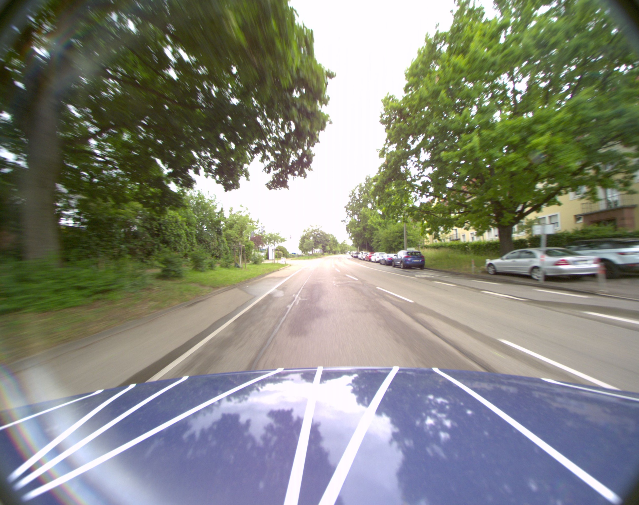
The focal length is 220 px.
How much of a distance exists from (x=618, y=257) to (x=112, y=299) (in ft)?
56.8

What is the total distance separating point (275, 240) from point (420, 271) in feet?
55.7

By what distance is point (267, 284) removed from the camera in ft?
40.8

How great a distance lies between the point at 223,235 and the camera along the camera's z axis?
24.2 m

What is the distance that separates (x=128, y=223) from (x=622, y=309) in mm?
20661

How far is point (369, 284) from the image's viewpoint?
38.9 feet

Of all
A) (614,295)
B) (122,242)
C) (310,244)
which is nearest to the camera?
(614,295)

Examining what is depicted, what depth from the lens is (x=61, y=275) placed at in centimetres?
588

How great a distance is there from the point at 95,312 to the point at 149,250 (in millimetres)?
11474

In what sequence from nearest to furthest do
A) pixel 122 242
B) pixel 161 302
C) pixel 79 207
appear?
pixel 161 302
pixel 79 207
pixel 122 242

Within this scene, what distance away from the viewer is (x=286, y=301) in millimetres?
8030

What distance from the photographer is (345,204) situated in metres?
62.5

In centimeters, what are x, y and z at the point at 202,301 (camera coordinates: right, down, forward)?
(-418, 164, 794)

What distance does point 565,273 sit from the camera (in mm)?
8691

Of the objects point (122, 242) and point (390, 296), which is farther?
point (122, 242)

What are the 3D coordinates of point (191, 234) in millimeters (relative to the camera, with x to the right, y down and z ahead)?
(-10476, -1626, 18134)

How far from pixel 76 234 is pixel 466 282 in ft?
63.8

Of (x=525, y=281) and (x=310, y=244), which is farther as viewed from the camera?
(x=310, y=244)

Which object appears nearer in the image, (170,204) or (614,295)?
(614,295)

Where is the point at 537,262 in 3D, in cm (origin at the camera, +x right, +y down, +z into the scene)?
(957, 31, 992)

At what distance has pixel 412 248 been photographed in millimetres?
35333

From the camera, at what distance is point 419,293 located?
897 cm

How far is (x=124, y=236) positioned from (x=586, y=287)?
22.0m
